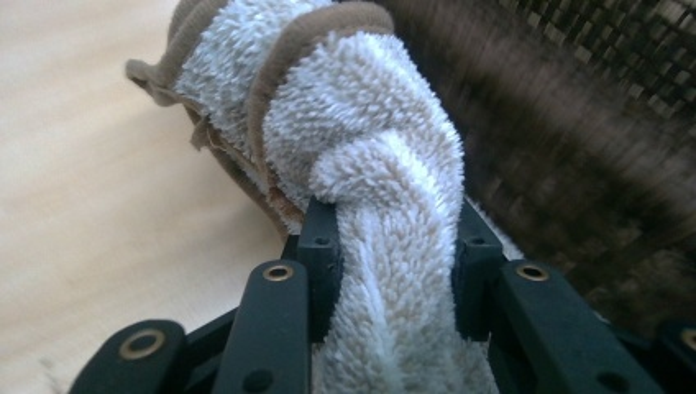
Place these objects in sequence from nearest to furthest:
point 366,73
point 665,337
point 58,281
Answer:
point 665,337 → point 366,73 → point 58,281

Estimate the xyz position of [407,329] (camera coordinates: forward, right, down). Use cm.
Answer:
(7.7, 1.3, 2.9)

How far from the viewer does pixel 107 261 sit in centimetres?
16.0

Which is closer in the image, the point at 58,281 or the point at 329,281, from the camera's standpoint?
the point at 329,281

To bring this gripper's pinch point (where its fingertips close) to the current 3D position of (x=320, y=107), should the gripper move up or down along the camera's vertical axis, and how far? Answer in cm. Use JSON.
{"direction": "up", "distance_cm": 2.9}

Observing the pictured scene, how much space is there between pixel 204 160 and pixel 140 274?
0.222 ft

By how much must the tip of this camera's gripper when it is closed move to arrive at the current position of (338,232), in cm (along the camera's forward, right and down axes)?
(-2.9, -1.2, 0.1)

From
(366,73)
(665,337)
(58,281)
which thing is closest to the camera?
(665,337)

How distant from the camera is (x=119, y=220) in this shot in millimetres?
171

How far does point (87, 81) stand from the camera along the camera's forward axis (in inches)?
8.40

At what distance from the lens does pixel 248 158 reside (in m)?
0.12

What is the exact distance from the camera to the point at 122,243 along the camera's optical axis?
0.17 m

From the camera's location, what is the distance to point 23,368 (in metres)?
0.14

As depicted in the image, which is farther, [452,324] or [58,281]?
[58,281]

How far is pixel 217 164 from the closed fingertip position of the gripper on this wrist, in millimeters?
118

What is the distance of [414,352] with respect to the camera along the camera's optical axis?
0.08 meters

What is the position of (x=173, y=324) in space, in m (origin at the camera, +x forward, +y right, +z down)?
(0.063, -0.031, 0.022)

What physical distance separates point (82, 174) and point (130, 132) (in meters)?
0.03

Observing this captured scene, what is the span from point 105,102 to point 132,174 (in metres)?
0.06

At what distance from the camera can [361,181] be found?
83 millimetres

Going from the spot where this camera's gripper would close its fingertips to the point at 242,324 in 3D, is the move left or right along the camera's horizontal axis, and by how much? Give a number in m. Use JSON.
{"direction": "left", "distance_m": 0.027}

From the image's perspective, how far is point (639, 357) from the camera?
65 millimetres

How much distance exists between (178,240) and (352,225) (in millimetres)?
121

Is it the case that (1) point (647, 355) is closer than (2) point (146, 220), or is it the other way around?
(1) point (647, 355)

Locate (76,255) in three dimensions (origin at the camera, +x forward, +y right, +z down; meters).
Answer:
(0.160, -0.123, 0.026)

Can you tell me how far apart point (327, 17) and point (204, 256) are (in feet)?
0.42
